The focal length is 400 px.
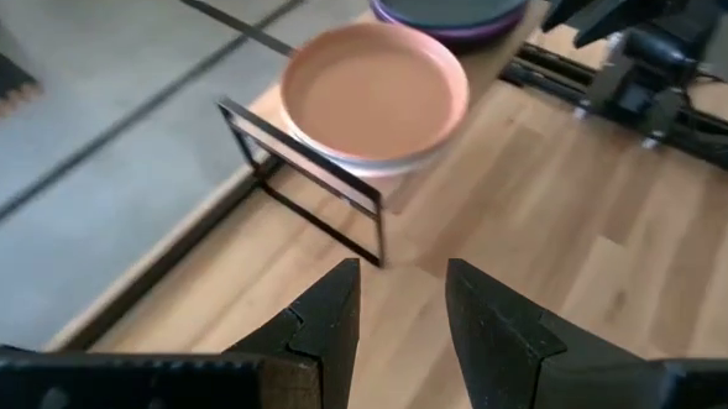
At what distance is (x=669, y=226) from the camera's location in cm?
51.3

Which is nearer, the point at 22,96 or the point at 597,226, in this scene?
the point at 597,226

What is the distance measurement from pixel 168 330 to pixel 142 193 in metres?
1.328

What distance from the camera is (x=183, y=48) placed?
6.858 feet

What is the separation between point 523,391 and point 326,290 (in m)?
0.040

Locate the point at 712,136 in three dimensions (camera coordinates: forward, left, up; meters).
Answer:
(0.551, -0.493, 0.096)

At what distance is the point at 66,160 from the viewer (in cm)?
170.8

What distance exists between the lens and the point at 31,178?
1.661 metres

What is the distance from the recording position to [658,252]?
494 mm

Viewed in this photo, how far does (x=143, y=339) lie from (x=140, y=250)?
3.793 ft

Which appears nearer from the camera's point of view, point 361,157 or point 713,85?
point 361,157

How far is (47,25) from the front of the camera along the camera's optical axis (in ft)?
7.321

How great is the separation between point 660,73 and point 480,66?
256 millimetres

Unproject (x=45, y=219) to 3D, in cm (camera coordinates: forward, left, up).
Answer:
(155.2, 122.9, -5.7)

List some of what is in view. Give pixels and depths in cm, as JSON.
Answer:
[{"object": "purple plate", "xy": [462, 35], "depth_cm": 43.6}]

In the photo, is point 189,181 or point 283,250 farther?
point 189,181

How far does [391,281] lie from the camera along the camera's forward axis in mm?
487

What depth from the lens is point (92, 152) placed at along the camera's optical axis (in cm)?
172.6
